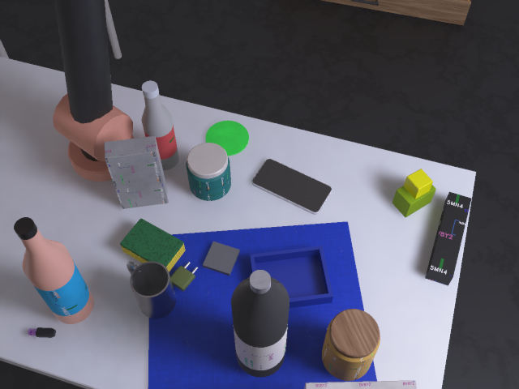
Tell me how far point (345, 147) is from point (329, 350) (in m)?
0.511

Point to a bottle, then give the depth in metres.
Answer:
[54, 274], 1.031 metres

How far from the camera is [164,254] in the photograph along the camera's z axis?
122.5cm

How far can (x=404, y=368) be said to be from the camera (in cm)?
114.1

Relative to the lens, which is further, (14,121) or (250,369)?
(14,121)

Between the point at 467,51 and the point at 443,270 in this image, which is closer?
the point at 443,270

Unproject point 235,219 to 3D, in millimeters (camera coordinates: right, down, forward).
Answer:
(-49, 51, 1310)

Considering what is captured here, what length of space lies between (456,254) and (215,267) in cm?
46.3

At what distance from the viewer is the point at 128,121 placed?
4.262 ft

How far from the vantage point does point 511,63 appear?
7.844ft

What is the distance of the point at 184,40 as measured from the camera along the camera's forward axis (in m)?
2.461

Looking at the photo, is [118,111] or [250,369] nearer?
[250,369]

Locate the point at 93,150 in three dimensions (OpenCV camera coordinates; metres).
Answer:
(-0.326, -0.087, 1.255)

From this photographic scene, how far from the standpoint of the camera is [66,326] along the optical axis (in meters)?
1.185

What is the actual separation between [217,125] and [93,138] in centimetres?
30.5

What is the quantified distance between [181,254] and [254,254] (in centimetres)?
14.6

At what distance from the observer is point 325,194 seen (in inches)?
52.41

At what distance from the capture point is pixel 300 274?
123.5 cm

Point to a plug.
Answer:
(182, 277)
